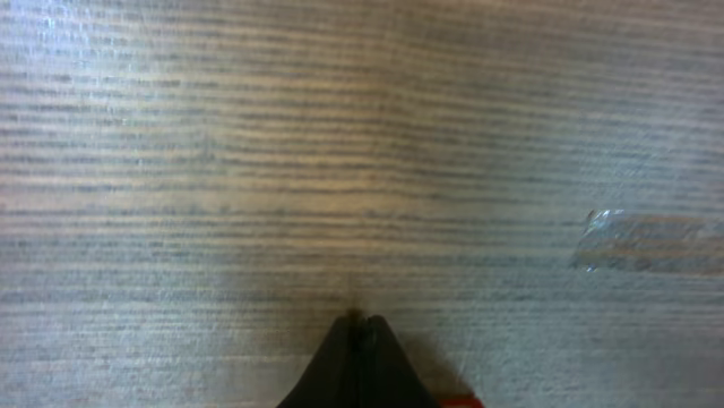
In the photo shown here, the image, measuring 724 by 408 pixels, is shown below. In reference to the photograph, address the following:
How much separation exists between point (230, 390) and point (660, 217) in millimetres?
131

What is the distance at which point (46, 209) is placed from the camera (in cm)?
8.4

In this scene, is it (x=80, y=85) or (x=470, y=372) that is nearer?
(x=80, y=85)

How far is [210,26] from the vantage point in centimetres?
8.0

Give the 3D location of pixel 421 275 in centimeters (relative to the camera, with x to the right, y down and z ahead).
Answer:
(1.6, 1.9, 10.0)

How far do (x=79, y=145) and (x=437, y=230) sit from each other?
0.09 m

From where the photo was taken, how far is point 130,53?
3.10 inches

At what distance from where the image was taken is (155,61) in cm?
8.0

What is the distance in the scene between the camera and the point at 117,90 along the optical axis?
0.08m

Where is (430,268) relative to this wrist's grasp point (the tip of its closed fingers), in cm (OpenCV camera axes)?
(1.9, -1.7, 0.4)

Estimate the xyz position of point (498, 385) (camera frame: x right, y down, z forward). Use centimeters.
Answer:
(4.1, 5.5, 11.2)

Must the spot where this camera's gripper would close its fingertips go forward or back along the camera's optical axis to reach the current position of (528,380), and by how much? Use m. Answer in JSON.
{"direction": "forward", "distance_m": 0.018}

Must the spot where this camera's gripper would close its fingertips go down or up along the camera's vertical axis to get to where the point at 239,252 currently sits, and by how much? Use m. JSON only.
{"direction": "up", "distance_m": 0.022}

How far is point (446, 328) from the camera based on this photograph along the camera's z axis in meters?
0.10

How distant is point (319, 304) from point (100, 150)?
6.4 cm

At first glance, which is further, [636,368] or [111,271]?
[636,368]

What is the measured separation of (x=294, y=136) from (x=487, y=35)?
0.05 m

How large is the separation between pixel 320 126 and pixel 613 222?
0.09 meters

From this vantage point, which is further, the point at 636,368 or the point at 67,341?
the point at 636,368

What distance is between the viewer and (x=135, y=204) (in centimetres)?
8.6

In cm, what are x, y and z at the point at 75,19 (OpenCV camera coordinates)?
(-6.0, -3.9, 7.6)

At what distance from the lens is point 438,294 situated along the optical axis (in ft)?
0.33

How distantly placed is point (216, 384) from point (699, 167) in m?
0.15

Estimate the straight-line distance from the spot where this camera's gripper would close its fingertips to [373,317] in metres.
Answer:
0.01

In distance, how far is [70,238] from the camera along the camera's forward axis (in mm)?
86
